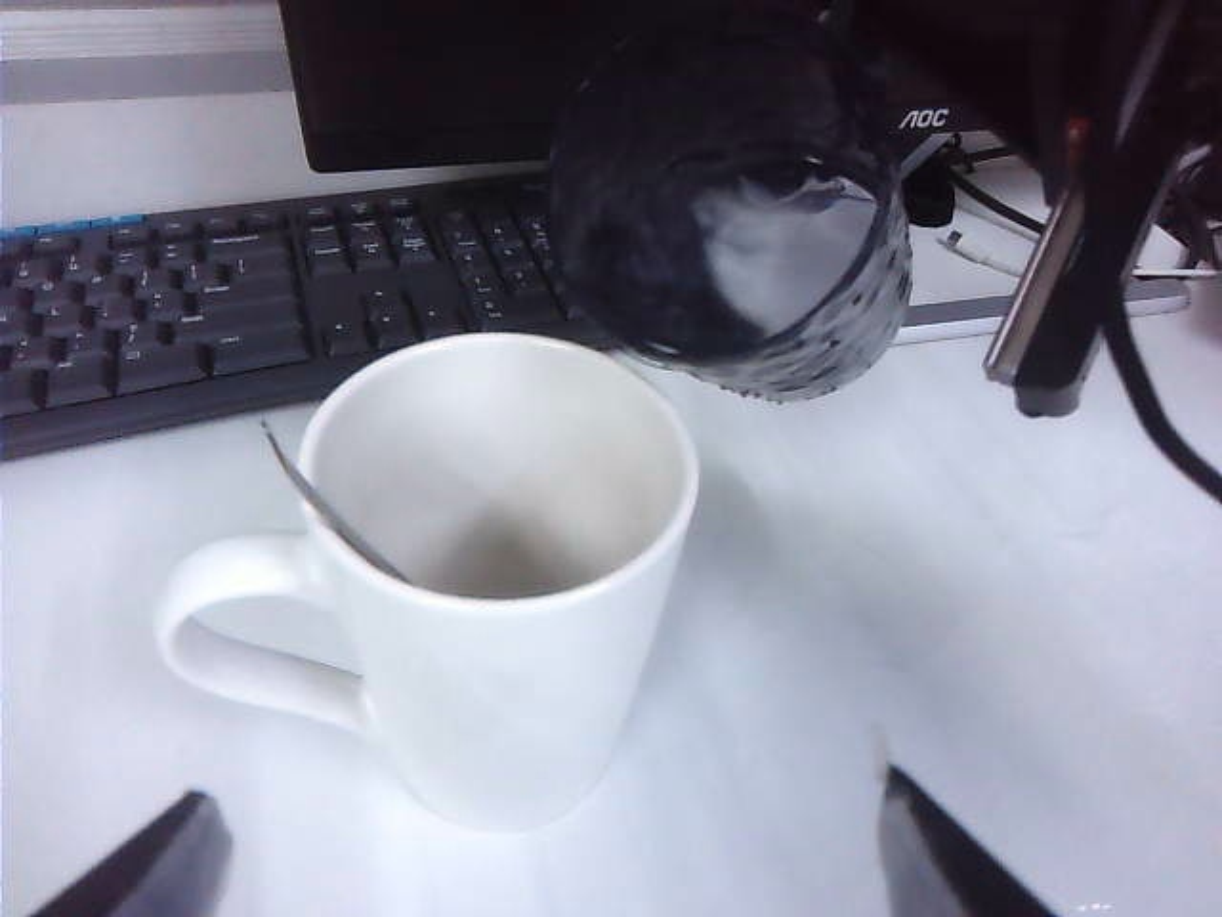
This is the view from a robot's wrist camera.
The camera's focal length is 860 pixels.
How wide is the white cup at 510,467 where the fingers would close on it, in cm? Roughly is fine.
Width-wise, the white cup at 510,467 comes in at 9cm.
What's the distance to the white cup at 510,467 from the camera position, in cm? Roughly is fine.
The camera sees the white cup at 510,467 at a depth of 24cm.
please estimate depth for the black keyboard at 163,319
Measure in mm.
The black keyboard at 163,319 appears at a camera distance of 355mm.
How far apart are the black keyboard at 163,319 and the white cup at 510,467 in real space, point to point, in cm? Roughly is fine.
The black keyboard at 163,319 and the white cup at 510,467 are 20cm apart.
